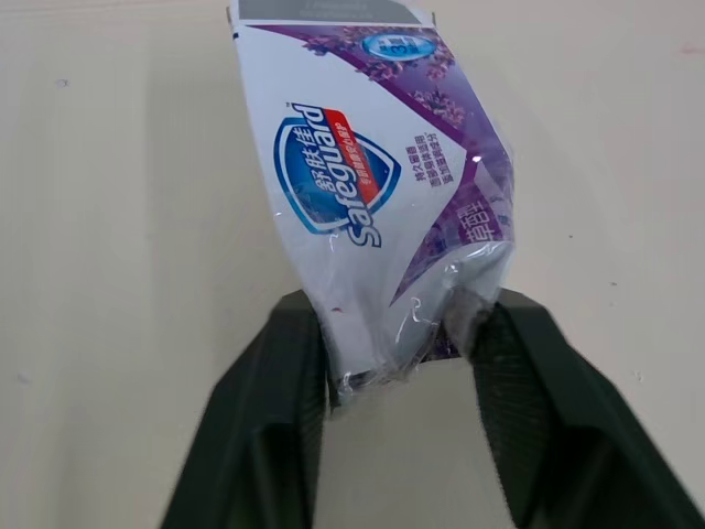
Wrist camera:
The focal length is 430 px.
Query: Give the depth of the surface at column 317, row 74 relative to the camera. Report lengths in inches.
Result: 4.4 inches.
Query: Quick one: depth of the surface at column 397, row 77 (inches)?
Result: 4.5 inches.
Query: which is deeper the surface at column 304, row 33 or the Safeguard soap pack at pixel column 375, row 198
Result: The surface at column 304, row 33.
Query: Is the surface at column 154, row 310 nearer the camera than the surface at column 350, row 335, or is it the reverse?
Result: The surface at column 350, row 335.
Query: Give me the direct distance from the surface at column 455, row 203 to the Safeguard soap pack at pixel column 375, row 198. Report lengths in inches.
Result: 0.7 inches.
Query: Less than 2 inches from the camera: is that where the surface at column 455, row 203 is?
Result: No.
